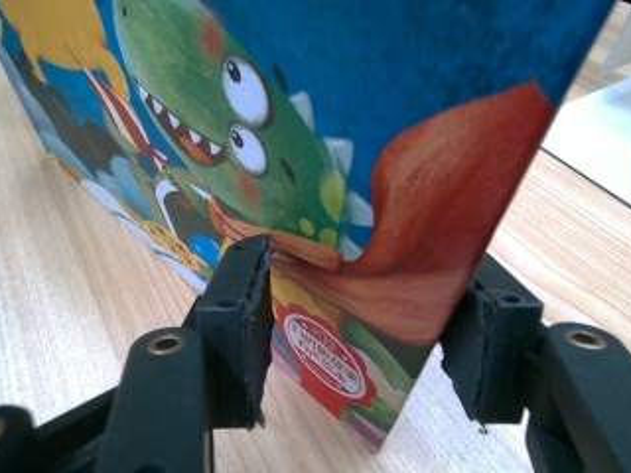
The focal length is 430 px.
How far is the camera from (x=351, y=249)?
0.079 meters

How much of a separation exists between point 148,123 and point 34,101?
4.78 inches

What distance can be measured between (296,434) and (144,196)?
10.1cm

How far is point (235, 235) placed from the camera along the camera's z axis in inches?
4.34

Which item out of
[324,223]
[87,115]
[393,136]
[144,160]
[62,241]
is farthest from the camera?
[62,241]

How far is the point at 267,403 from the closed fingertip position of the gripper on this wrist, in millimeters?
67

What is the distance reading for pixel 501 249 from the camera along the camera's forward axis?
7.77 inches

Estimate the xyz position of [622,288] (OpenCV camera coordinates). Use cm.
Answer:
(13.3, 2.3, 18.5)

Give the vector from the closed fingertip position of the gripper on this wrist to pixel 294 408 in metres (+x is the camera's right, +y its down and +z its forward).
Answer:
(-0.016, 0.053, 0.034)

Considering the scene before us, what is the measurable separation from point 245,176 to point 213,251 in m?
0.050

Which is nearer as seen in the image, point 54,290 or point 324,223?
point 324,223

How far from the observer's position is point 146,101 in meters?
0.101

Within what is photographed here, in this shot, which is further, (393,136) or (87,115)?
(87,115)

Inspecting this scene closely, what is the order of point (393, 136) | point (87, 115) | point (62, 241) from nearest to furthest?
point (393, 136)
point (87, 115)
point (62, 241)

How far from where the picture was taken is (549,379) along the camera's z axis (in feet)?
0.213

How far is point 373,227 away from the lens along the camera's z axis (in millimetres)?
72

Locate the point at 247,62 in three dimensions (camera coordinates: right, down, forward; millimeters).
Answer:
(-11, -29, 71)

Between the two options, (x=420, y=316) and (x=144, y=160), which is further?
(x=144, y=160)

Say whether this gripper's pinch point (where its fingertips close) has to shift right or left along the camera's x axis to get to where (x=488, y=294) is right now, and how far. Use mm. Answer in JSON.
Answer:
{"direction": "right", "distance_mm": 21}

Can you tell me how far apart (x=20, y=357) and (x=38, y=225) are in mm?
67

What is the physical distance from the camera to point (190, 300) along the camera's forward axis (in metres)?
0.172

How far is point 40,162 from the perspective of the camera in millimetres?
223

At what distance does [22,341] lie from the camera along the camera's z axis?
0.158 meters

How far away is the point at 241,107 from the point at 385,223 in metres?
0.034

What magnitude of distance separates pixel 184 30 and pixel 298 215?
0.040 m

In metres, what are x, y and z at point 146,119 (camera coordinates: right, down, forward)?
(-0.043, -0.030, 0.110)

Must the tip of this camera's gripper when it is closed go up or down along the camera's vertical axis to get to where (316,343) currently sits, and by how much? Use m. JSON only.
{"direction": "down", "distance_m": 0.021}
